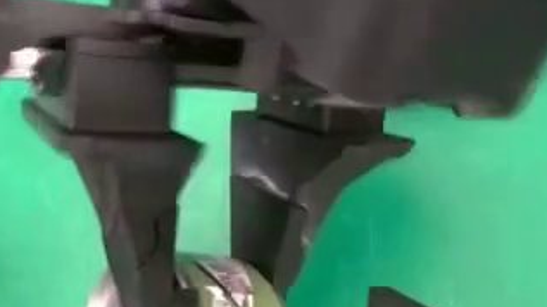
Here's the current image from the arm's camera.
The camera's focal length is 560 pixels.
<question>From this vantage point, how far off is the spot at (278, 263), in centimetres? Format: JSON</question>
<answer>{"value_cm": 16.4}</answer>
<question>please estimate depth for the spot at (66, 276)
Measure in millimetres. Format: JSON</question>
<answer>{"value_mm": 242}</answer>
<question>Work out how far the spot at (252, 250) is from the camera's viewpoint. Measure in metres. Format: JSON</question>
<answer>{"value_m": 0.172}</answer>
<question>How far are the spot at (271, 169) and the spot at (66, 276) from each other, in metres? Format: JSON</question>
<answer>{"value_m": 0.127}</answer>
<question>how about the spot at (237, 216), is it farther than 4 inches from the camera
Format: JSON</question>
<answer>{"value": true}</answer>
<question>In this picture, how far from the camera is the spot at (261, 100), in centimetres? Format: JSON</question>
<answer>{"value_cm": 18.4}</answer>
